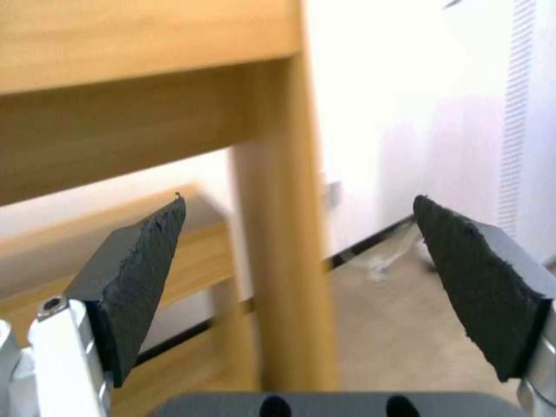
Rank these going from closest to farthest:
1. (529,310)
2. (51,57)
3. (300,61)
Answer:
(529,310)
(51,57)
(300,61)

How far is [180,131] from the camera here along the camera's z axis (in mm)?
440

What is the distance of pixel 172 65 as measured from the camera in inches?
11.42

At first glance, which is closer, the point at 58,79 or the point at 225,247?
the point at 58,79

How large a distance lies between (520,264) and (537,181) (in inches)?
40.49

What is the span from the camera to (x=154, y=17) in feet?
0.909

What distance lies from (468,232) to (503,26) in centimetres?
104.6

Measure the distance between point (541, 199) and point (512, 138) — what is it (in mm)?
157

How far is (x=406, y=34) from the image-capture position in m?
1.201

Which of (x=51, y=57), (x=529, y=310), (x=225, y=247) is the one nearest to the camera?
(x=529, y=310)

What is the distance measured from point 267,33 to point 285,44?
2.4cm

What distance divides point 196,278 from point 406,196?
1173mm

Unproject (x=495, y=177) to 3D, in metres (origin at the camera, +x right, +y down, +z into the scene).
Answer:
(0.731, -0.075, 0.934)

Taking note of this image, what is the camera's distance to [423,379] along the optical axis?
801 millimetres

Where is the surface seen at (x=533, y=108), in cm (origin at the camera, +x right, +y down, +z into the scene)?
(73.8, -21.3, 80.4)

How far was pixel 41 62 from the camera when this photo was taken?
25.0 centimetres

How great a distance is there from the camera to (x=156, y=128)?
42.0 centimetres

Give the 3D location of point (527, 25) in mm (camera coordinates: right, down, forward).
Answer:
(699, -381, 780)

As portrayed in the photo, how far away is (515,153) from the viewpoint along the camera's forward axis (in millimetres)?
866

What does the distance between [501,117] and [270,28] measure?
91.6cm

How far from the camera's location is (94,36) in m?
0.261

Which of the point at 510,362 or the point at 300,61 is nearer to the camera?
the point at 510,362

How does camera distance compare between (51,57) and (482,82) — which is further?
(482,82)
